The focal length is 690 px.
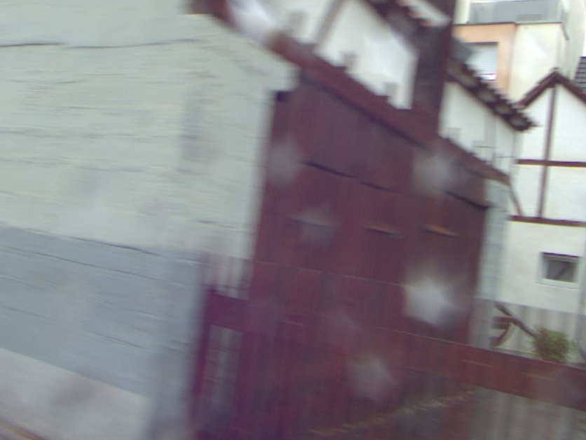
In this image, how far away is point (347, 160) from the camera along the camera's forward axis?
572 centimetres

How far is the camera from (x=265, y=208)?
4.73 meters

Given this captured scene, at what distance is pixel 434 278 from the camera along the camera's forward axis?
25.2 ft

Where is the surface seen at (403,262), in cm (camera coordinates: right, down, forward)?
(108, 40, 686)

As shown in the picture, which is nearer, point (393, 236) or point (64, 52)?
point (64, 52)

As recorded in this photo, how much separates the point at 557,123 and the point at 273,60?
11828 millimetres

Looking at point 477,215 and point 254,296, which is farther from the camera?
point 477,215

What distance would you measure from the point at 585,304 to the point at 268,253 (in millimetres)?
11290

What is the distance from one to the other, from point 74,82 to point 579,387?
935 cm

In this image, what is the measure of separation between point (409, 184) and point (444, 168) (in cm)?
90

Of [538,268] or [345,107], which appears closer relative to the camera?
[345,107]

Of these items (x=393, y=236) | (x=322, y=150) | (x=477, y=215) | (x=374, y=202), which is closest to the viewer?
(x=322, y=150)

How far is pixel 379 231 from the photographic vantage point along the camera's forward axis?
6301 mm

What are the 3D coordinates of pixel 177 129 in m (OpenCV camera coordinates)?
(-0.68, -0.51, 4.05)

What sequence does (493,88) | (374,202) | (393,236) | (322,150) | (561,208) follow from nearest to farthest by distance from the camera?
(322,150)
(374,202)
(393,236)
(493,88)
(561,208)

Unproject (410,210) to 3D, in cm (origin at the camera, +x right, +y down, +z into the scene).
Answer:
(115, -9, 692)

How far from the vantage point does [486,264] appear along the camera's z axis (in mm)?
9027

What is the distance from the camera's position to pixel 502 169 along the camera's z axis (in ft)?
30.2

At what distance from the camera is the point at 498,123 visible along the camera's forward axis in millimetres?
8816

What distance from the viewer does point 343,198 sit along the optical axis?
5682 mm

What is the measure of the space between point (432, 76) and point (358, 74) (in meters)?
1.88

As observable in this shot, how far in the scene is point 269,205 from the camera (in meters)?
4.78

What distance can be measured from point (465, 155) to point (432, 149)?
3.29 feet
